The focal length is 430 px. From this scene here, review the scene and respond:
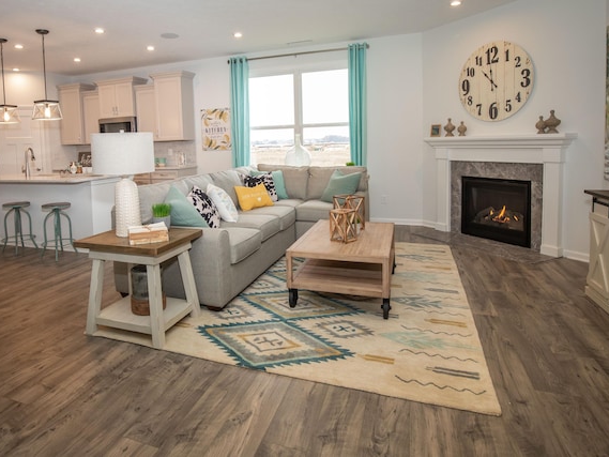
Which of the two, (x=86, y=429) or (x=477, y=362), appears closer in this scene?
(x=86, y=429)

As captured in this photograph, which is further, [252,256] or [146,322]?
[252,256]

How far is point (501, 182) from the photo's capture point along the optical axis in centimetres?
522

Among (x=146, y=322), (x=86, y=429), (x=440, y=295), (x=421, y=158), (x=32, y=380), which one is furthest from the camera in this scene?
(x=421, y=158)

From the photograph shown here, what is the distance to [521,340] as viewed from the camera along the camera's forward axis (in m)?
2.69

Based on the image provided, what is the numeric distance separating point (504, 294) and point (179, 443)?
274cm

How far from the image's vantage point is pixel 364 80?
250 inches

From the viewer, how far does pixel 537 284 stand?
3.75 metres

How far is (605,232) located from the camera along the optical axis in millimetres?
3164

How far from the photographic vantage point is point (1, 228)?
575cm

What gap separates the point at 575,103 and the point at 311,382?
399 centimetres

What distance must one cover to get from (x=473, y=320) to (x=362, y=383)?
1.18 metres

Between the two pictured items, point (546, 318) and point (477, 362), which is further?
point (546, 318)

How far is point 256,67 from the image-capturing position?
22.9 ft

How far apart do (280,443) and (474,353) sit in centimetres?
132

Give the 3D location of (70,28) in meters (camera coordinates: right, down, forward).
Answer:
(-2.83, -2.41, 5.18)

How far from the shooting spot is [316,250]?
313 cm

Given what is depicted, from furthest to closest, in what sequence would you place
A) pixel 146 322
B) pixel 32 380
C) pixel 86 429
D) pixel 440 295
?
pixel 440 295, pixel 146 322, pixel 32 380, pixel 86 429

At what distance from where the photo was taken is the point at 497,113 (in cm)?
517

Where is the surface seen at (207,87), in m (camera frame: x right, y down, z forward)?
(-1.65, -2.38, 7.29)

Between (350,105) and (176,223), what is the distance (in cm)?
394

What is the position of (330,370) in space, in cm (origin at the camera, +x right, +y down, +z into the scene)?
(14, 77, 235)

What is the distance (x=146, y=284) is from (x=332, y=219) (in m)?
1.47
